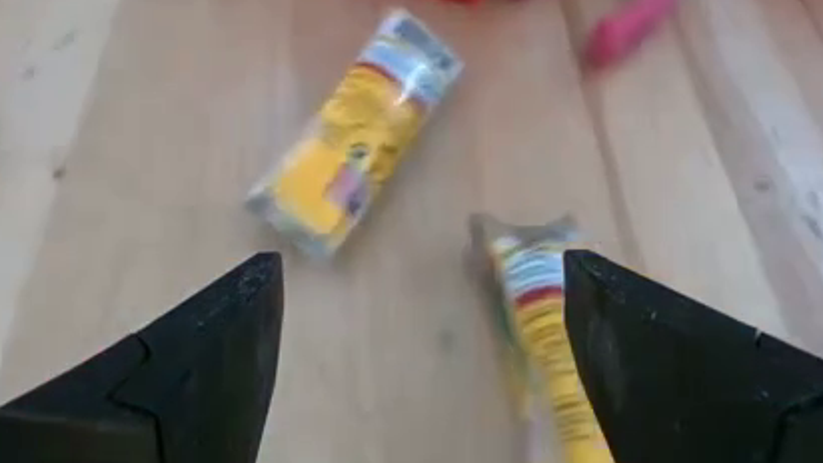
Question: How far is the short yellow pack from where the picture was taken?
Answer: I'd estimate 8.2 in.

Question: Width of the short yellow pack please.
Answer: Around 1.2 in, I'd say.

